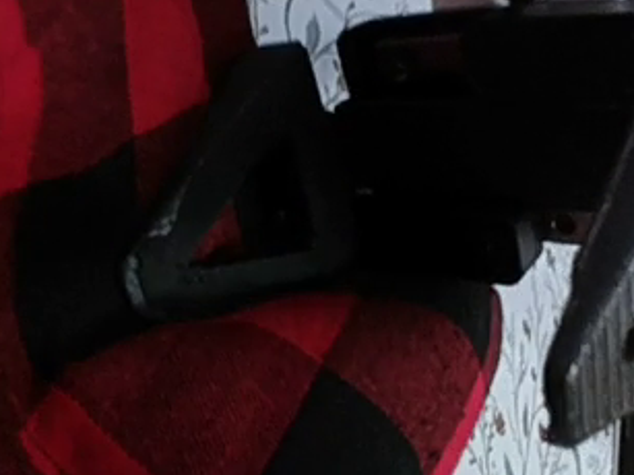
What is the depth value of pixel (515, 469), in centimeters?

Pixel (515, 469) sits about 30.0 centimetres away.

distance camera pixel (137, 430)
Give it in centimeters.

Looks like 11.5 centimetres.

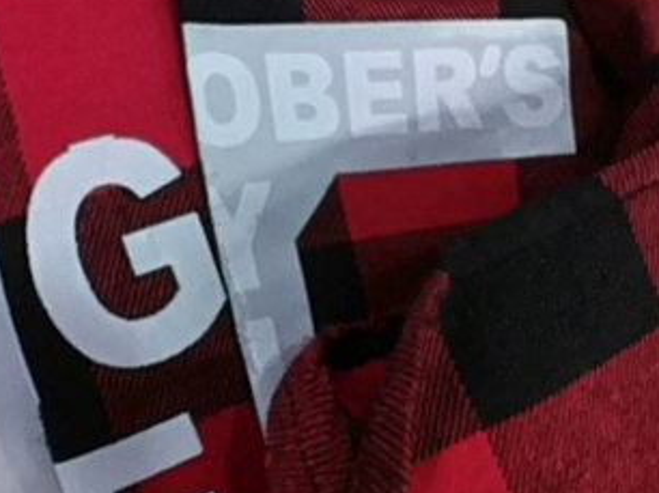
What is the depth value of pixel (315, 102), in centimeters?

Pixel (315, 102) sits about 12.5 centimetres away.

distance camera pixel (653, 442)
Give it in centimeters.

Looks like 10.6 centimetres.

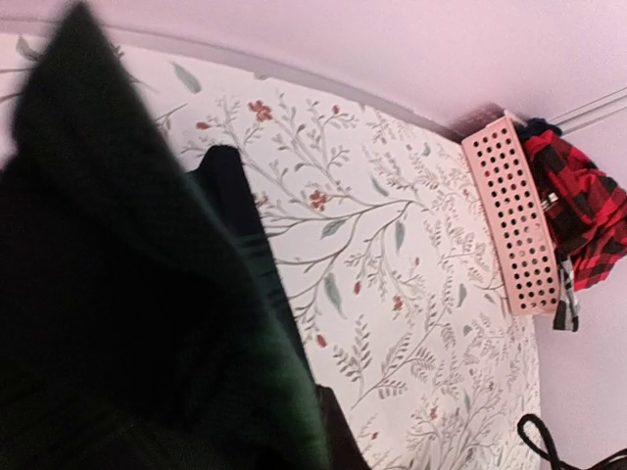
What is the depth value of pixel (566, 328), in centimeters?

Pixel (566, 328) sits about 33.0 centimetres away.

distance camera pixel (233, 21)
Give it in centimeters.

Looks like 20.3 centimetres.

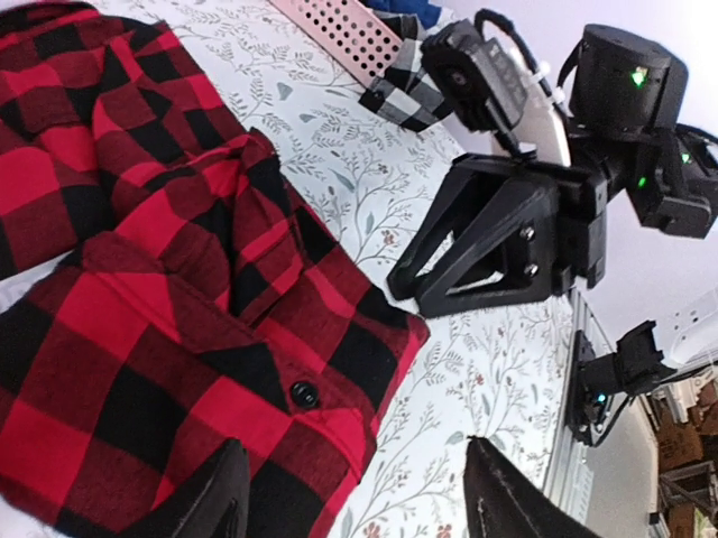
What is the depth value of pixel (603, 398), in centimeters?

Pixel (603, 398) sits about 46.1 centimetres away.

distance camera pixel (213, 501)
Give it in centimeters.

Looks like 6.8 centimetres.

